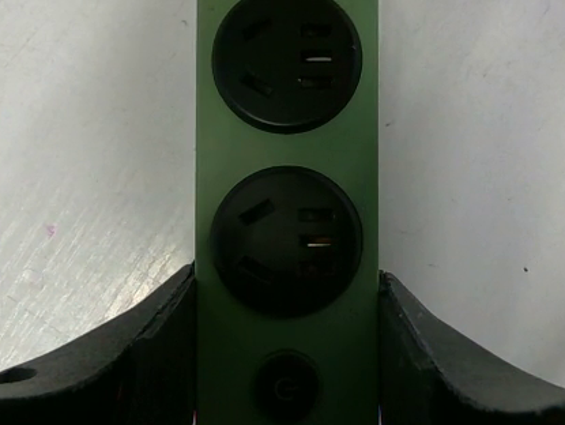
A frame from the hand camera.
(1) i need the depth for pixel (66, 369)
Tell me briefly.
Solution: From the viewpoint of this photo, pixel (66, 369) is 8.0 cm away.
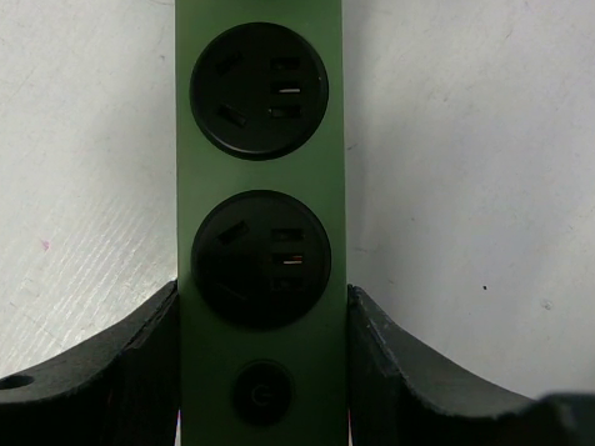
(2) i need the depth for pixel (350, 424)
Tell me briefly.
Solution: From the viewpoint of this photo, pixel (350, 424) is 12.3 cm away.
